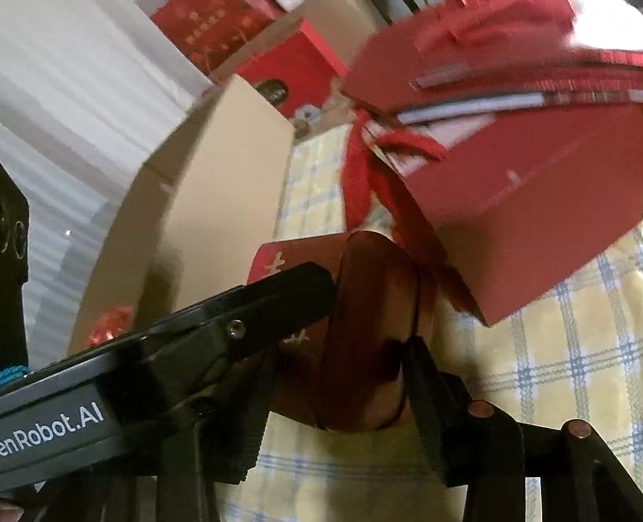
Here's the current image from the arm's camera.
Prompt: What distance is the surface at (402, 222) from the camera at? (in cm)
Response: About 19.0 cm.

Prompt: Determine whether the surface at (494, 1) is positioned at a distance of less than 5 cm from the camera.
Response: No.

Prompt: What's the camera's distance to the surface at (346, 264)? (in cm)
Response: About 12.1 cm.

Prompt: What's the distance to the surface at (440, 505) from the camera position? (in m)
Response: About 0.140 m.

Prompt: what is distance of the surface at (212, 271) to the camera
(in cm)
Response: About 26.4 cm.

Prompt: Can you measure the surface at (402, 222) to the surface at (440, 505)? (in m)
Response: About 0.160 m.

